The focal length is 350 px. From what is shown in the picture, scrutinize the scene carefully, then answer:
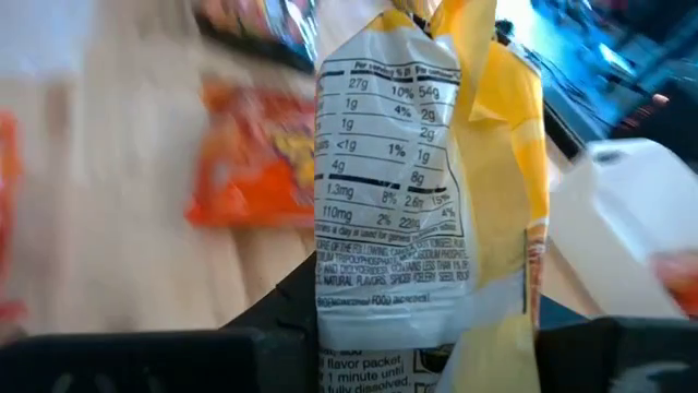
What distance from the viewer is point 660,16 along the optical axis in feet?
10.21

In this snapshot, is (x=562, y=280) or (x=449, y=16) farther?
(x=562, y=280)

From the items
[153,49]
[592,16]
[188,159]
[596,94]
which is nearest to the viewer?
[188,159]

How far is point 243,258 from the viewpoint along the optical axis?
0.23m

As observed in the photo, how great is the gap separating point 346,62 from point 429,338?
2.18 inches

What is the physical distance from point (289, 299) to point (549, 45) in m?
3.84

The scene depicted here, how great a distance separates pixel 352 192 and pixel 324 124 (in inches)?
0.59

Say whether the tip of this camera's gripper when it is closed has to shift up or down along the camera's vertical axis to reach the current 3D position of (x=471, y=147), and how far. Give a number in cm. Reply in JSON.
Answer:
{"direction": "up", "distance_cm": 2.8}

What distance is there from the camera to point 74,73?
262 mm

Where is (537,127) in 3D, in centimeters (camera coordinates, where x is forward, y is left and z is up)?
(6.9, -3.6, 1.4)

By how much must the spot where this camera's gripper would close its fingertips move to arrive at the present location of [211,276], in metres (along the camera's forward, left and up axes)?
(0.102, 0.097, -0.029)

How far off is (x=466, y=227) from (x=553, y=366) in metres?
0.03

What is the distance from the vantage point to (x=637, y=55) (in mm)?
3181

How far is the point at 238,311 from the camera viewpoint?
0.20 meters

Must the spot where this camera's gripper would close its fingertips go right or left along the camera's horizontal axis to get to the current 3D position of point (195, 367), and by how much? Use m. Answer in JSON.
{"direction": "left", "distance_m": 0.027}

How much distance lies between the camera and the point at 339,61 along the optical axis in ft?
0.24

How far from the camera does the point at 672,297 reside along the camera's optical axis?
0.26 meters

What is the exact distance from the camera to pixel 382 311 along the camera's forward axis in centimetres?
6.3

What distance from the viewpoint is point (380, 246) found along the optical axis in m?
0.07

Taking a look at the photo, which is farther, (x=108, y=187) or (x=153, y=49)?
(x=153, y=49)

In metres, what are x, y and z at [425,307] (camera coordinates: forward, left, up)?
(0.064, -0.013, -0.020)

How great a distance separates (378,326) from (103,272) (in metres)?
0.19

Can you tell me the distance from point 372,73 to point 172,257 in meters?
0.19

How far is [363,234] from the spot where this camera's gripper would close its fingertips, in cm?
4.6

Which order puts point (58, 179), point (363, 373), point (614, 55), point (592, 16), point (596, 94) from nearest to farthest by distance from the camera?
point (363, 373) < point (58, 179) < point (596, 94) < point (614, 55) < point (592, 16)

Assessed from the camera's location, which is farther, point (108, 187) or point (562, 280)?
point (562, 280)

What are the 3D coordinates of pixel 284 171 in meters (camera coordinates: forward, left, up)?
(0.235, 0.047, 0.017)
